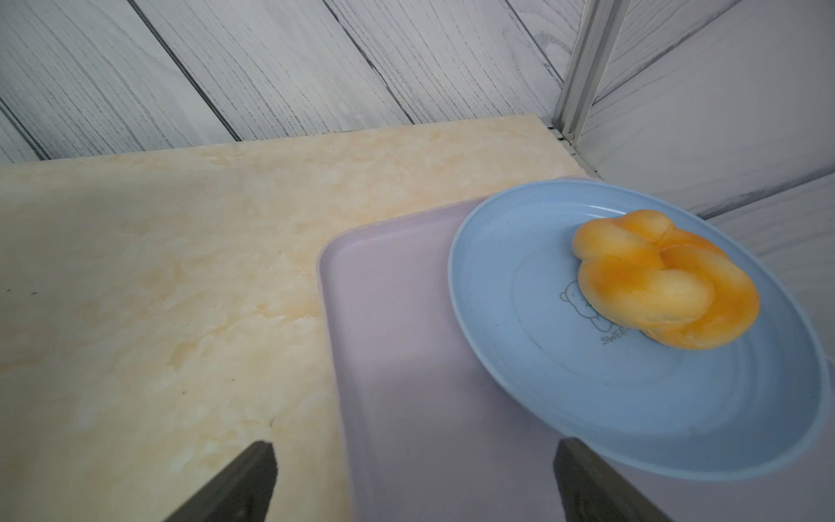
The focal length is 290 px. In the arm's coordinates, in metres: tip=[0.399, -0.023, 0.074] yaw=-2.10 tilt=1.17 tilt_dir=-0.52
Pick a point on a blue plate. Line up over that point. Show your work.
Blue plate: pixel (520, 279)
Going straight down, the gripper lands at: (417, 475)
Offset right in the image: about 0.071 m
Offset up in the image: about 0.108 m
Image right, in the arm's axes = (cos(yaw), sin(yaw)) = (cos(-2.10), sin(-2.10)) = (-0.505, -0.863)
Image up, in the arm's axes = (-sin(yaw), cos(yaw)) = (0.863, -0.505)
Move = offset right * image right + offset up * image up = 0.071 * (-0.505, -0.863) + 0.108 * (0.863, -0.505) = (0.057, -0.116) m
Target = tip + move = (0.399, -0.023) + (0.057, -0.116) = (0.456, -0.139) m
Distance to move = sqrt(0.057^2 + (-0.116)^2) = 0.129 m
Lined up already (within 0.02 m)? 0.129 >= 0.02, so no
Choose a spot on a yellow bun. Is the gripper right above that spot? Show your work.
Yellow bun: pixel (655, 279)
Going straight down, the gripper lands at: (417, 475)
Offset right in the image: about 0.130 m
Offset up in the image: about 0.081 m
Image right, in the arm's axes = (cos(yaw), sin(yaw)) = (cos(-2.10), sin(-2.10)) = (-0.505, -0.863)
Image up, in the arm's axes = (-sin(yaw), cos(yaw)) = (0.863, -0.505)
Move = offset right * image right + offset up * image up = 0.130 * (-0.505, -0.863) + 0.081 * (0.863, -0.505) = (0.004, -0.153) m
Target = tip + move = (0.399, -0.023) + (0.004, -0.153) = (0.403, -0.176) m
Distance to move = sqrt(0.004^2 + (-0.153)^2) = 0.153 m
Lined up (within 0.02 m)? 0.153 >= 0.02, so no
